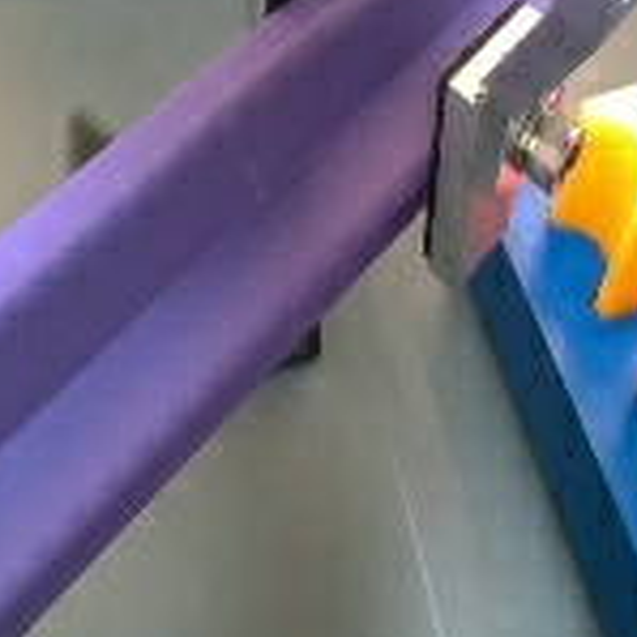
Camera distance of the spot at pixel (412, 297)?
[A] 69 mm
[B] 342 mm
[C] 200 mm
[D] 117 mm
[B] 342 mm
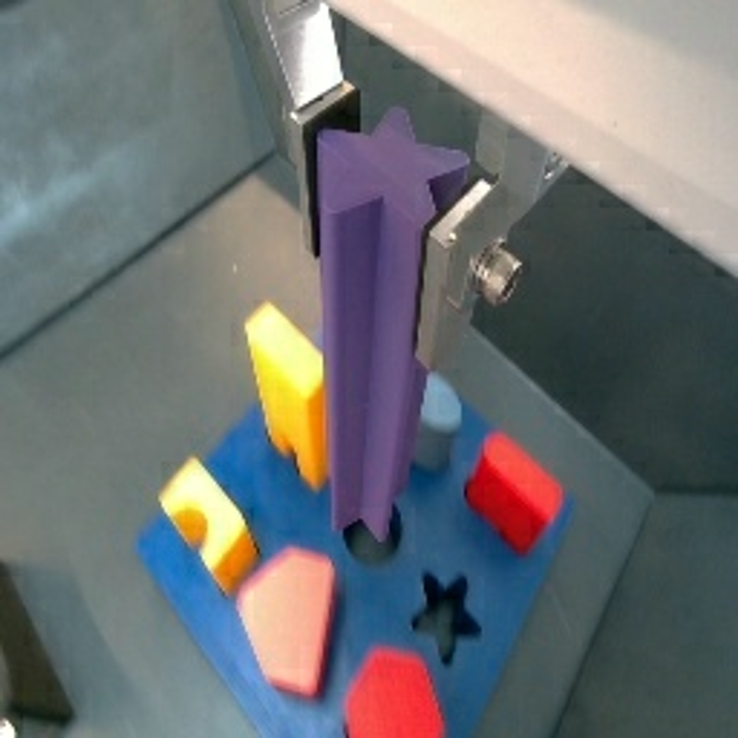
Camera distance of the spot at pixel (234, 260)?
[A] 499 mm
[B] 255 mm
[A] 499 mm
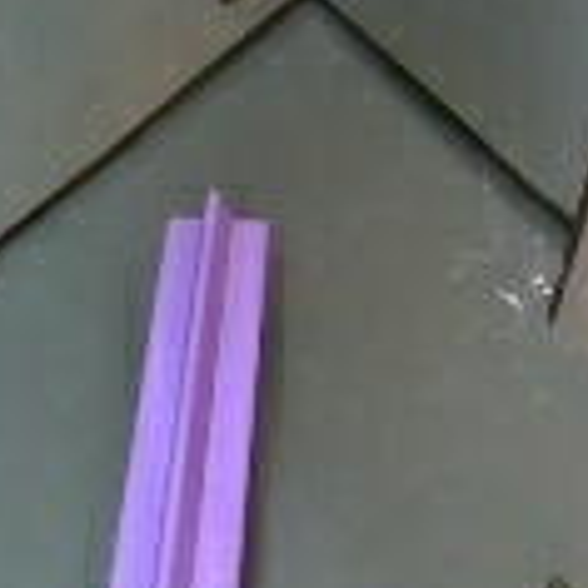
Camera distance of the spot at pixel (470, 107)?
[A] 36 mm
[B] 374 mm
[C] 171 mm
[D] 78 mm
[B] 374 mm
